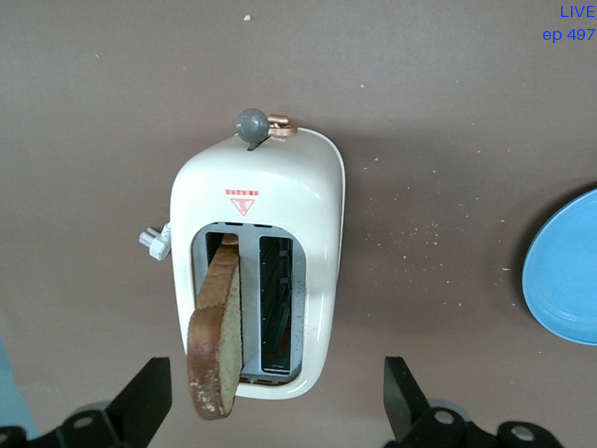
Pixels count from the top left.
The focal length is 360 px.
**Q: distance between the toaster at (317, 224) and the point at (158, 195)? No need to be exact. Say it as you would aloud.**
Two hundred sixty-two millimetres.

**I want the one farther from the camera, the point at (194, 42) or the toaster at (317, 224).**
The point at (194, 42).

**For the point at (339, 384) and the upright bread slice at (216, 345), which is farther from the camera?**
The point at (339, 384).

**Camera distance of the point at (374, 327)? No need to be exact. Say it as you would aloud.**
Four hundred sixty-nine millimetres.

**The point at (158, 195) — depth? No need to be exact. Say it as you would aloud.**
Four hundred thirty-eight millimetres.

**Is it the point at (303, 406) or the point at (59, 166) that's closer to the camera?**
The point at (59, 166).

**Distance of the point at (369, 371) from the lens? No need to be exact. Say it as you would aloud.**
Four hundred ninety-six millimetres.

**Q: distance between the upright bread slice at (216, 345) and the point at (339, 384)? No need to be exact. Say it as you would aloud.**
Three hundred forty-one millimetres.

